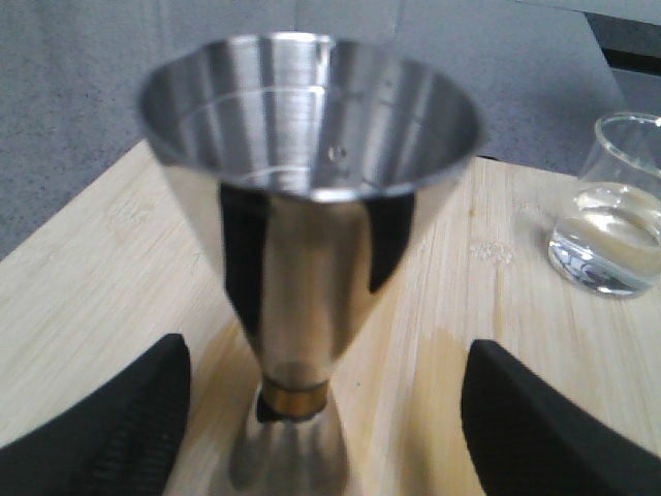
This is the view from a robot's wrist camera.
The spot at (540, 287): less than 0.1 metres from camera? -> No.
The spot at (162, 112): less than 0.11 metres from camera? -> Yes.
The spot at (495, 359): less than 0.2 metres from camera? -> Yes.
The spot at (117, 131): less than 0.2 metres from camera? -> No.
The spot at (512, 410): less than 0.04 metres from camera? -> No.
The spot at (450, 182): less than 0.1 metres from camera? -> Yes.
